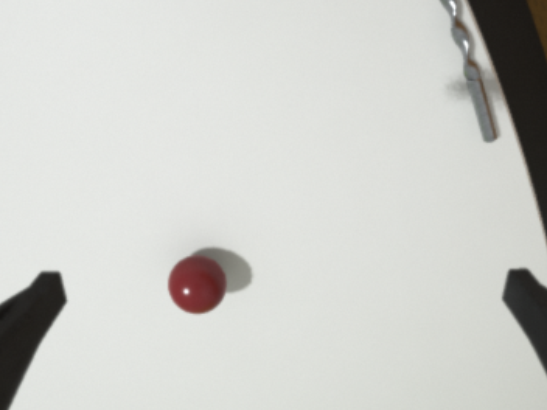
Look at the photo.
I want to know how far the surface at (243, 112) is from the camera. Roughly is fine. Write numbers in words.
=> twenty-eight centimetres
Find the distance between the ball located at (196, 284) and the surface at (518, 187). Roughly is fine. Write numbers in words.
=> twenty-one centimetres
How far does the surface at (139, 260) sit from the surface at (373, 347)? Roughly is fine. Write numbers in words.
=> nineteen centimetres
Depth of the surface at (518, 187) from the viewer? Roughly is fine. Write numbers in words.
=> thirty centimetres
